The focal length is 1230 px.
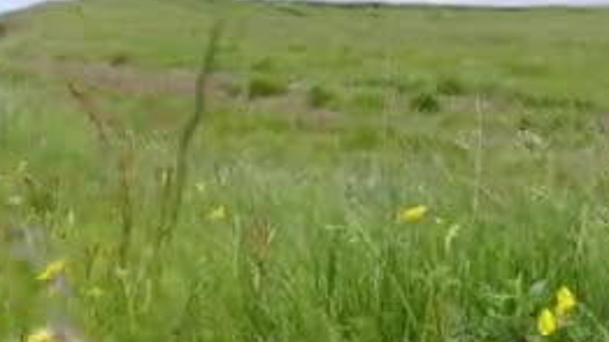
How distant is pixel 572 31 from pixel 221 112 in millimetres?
37393

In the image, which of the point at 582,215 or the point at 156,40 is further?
the point at 156,40

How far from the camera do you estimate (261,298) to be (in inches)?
123

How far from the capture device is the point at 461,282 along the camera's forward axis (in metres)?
3.06

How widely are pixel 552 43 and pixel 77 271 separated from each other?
3649 centimetres

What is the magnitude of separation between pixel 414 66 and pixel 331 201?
895 inches

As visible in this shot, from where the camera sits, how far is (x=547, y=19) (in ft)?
221

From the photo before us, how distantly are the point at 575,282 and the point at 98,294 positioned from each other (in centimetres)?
119

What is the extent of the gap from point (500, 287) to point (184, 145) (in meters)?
0.99

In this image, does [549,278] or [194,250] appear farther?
[194,250]

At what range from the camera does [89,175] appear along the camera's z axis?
589 cm

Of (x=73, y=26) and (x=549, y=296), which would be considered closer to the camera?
(x=549, y=296)

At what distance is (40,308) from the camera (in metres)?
3.04

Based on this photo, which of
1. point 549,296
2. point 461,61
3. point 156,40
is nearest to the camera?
point 549,296

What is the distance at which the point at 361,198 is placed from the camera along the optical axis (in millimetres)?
4128

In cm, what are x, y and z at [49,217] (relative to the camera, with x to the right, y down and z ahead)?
(-87, 16, 440)

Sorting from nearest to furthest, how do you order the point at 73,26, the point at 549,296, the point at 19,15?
1. the point at 549,296
2. the point at 73,26
3. the point at 19,15

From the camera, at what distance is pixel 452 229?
3076mm

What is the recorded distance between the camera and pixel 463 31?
1856 inches

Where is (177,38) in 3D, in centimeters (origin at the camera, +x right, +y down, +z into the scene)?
(-350, -370, 3539)

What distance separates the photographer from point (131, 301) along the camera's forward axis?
3.12m

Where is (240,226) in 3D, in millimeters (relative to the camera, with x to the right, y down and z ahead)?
(-183, 162, 3620)

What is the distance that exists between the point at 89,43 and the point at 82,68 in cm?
747
